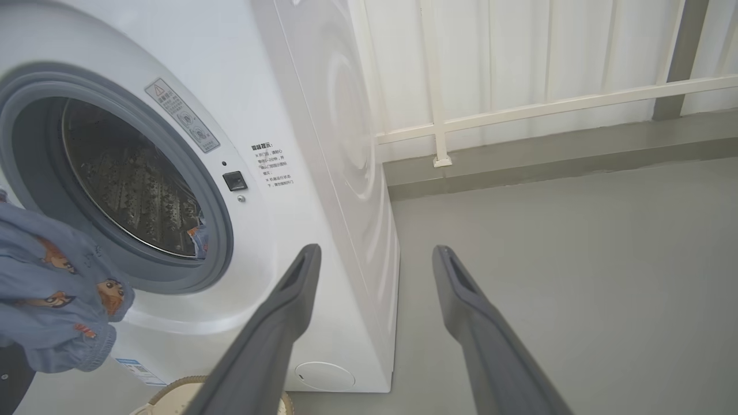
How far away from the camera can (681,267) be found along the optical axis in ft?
1.943

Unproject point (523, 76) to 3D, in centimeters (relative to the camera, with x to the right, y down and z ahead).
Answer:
(56.8, -56.5, 102.9)

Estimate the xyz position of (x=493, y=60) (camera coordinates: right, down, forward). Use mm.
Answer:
(451, -616, 1016)

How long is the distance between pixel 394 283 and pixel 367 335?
290 mm

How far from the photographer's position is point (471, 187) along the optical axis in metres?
1.120

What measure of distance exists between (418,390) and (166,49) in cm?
60.9

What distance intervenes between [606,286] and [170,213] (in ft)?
3.018

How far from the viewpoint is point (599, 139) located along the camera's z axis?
105.9 cm

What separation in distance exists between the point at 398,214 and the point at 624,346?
0.763m

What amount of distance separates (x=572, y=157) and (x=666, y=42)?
0.479m

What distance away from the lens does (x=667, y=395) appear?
1.355 feet

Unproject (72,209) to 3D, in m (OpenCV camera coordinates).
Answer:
(-0.476, -0.032, 0.436)

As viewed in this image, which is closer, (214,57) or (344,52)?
(214,57)

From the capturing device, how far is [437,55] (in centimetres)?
103.9

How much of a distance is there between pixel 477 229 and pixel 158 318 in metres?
0.845

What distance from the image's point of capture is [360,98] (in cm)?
54.9

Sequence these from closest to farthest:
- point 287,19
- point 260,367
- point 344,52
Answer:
point 260,367 < point 287,19 < point 344,52

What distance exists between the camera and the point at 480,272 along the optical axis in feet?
2.442

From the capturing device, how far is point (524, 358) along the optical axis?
0.064 m

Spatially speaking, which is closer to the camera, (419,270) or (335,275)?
(335,275)

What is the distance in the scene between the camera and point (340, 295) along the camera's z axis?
14.92 inches

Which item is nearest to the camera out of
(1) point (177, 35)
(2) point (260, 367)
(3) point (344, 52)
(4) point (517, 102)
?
(2) point (260, 367)

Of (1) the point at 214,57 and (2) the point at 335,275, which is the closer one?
(1) the point at 214,57
